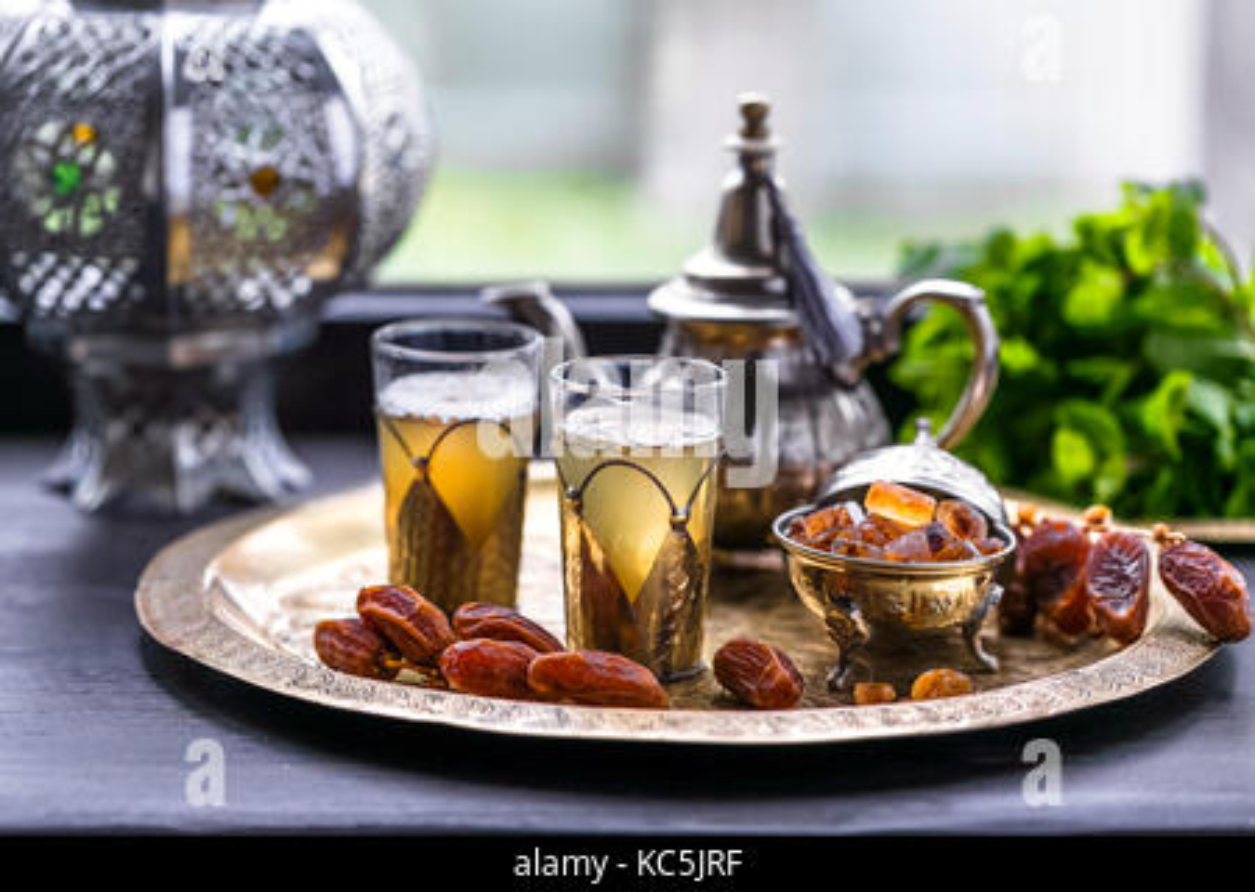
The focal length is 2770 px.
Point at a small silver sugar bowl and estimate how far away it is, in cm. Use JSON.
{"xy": [893, 581], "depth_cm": 82.7}
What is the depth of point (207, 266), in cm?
97.8
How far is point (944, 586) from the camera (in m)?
0.829
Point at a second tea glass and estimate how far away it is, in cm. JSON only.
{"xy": [637, 503], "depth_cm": 83.7}
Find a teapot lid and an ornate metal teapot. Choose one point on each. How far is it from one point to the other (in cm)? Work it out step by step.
Teapot lid: at (737, 241), depth ≈ 92.9 cm
Ornate metal teapot: at (773, 330), depth ≈ 92.1 cm
Gap across the image ≈ 3.2 cm
Depth gap = 92.9 − 92.1 = 0.8 cm
Total distance = √(gap across the image² + depth gap²) = √(3.2² + 0.8²) = 3.3 cm
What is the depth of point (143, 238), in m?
0.966
